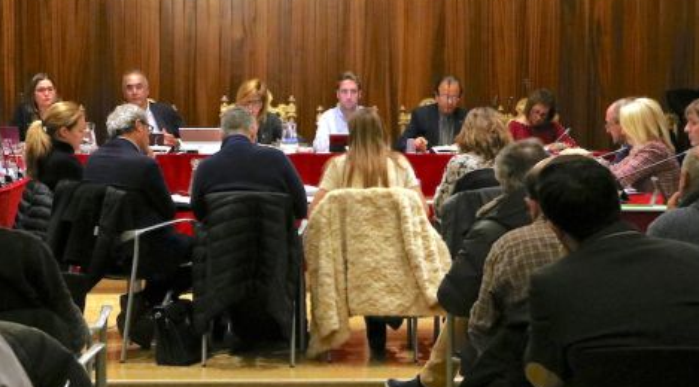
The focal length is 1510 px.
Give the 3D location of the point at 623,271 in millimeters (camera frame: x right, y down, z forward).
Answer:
(638, 183, 3546)

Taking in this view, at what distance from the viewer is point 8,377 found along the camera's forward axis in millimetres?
2654

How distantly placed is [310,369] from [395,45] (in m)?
6.62

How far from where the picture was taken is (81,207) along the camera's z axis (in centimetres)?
696

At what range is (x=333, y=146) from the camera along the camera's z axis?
10.0 m

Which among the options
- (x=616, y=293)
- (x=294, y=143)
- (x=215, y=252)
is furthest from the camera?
(x=294, y=143)

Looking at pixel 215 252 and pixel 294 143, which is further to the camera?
pixel 294 143

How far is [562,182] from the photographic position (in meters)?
3.70

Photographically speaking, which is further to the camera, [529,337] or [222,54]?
[222,54]

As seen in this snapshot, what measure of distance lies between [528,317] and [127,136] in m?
3.61

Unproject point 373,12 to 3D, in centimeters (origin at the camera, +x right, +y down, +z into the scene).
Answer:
(20, -157, 1316)

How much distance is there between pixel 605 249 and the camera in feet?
11.8

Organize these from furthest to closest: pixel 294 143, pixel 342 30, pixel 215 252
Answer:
pixel 342 30
pixel 294 143
pixel 215 252

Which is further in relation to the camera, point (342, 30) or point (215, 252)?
point (342, 30)

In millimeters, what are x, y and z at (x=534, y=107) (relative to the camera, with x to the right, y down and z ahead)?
(1389, -644, 11458)

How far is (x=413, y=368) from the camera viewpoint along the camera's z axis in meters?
7.01

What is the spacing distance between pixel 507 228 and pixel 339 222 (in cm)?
209

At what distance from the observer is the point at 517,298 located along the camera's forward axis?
4.23 m

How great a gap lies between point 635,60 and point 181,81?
397 centimetres

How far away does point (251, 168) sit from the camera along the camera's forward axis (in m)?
7.05

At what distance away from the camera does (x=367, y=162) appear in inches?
278

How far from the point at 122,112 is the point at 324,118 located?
14.9 feet

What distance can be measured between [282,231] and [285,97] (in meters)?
6.40
